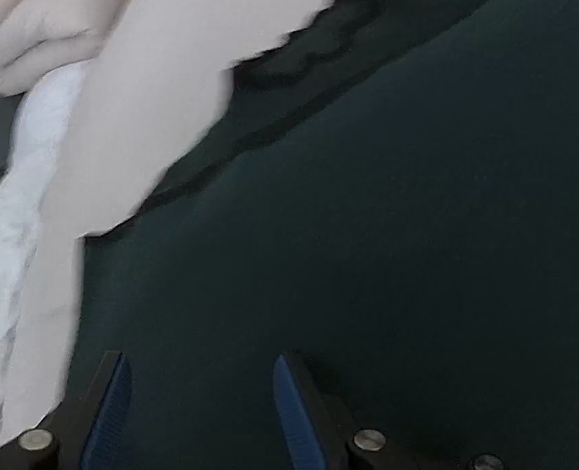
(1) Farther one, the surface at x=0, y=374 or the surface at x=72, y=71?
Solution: the surface at x=72, y=71
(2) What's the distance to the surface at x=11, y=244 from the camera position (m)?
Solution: ~0.781 m
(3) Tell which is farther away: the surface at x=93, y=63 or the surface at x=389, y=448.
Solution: the surface at x=93, y=63
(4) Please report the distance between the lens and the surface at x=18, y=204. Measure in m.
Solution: ~0.840 m
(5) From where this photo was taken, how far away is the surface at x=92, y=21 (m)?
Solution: ~0.890 m
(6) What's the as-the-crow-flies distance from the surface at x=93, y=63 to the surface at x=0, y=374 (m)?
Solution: ~0.788 m
